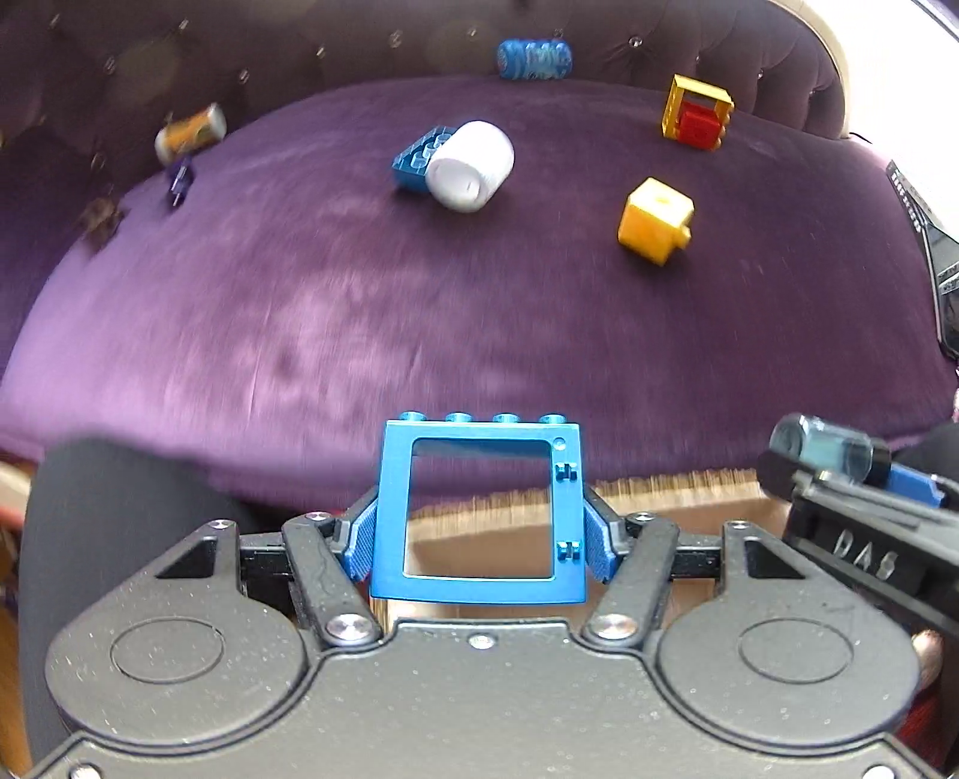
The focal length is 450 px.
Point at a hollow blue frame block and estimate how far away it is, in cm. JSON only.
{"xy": [407, 436], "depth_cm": 13.3}
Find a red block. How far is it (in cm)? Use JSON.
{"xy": [700, 128], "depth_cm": 34.5}
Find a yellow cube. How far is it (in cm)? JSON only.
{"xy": [657, 214], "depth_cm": 25.3}
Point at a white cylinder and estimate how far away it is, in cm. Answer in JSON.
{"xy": [467, 169], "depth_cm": 27.0}
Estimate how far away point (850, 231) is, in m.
0.321
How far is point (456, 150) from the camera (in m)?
0.269
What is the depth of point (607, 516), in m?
0.110
